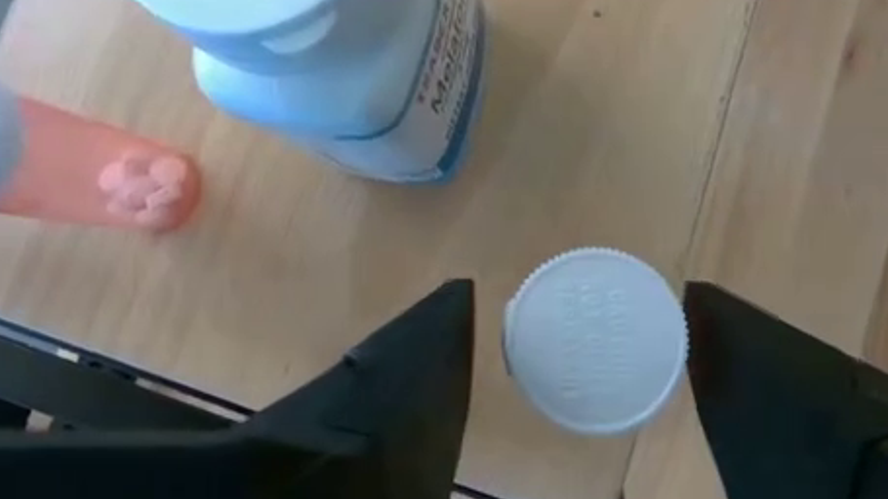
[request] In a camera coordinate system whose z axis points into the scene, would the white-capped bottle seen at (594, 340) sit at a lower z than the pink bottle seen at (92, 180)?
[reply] yes
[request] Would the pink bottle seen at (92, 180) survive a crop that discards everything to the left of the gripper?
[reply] no
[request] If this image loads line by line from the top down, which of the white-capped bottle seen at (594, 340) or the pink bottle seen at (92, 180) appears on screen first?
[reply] the pink bottle
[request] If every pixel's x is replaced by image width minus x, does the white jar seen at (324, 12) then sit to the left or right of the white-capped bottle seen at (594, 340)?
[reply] right
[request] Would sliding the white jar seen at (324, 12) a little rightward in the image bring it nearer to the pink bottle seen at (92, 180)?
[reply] no
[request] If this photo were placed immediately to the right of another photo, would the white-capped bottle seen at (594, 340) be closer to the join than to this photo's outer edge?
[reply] no
